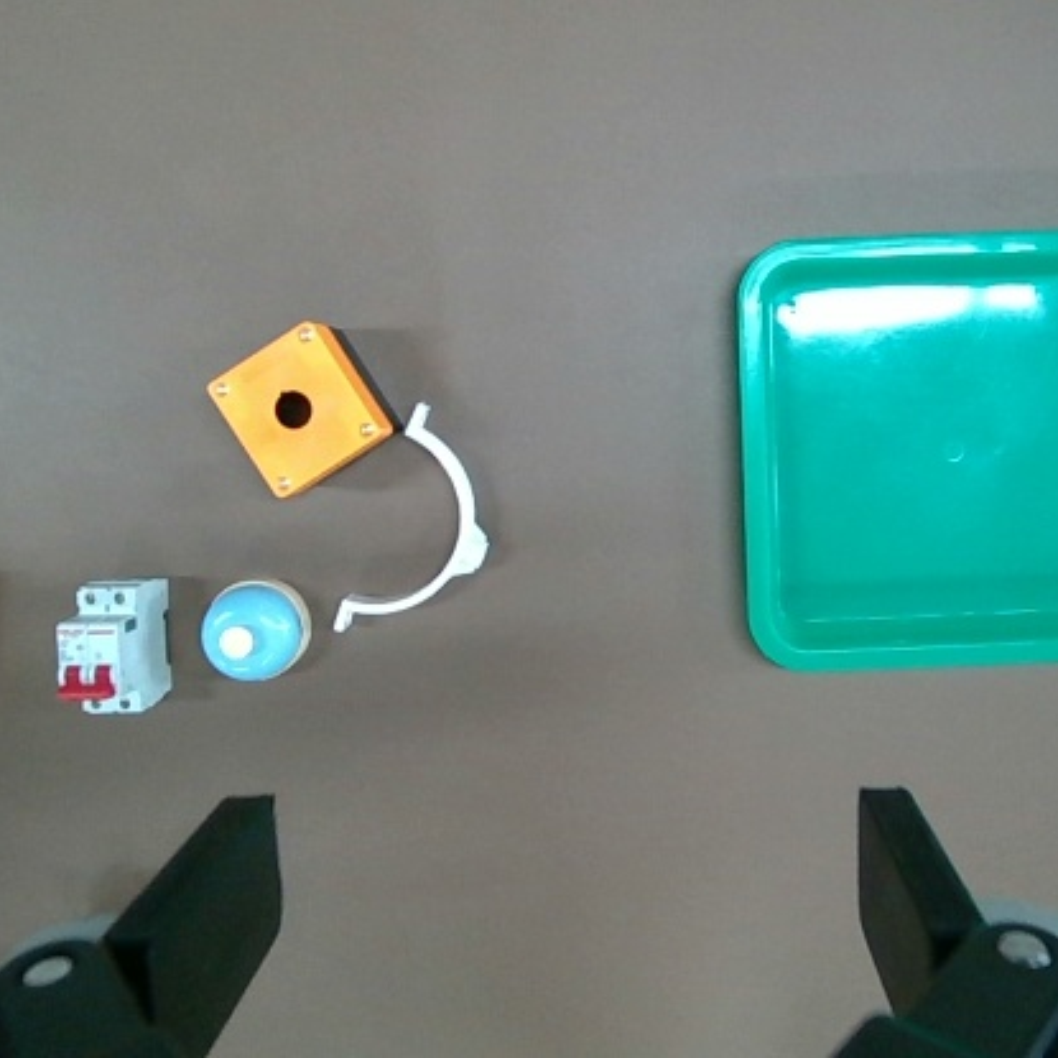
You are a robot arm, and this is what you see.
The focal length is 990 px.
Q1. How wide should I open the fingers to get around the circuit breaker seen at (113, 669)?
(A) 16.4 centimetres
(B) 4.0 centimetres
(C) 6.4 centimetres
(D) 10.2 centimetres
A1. (C) 6.4 centimetres

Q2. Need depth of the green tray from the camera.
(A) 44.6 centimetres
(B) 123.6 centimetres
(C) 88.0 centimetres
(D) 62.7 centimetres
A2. (D) 62.7 centimetres

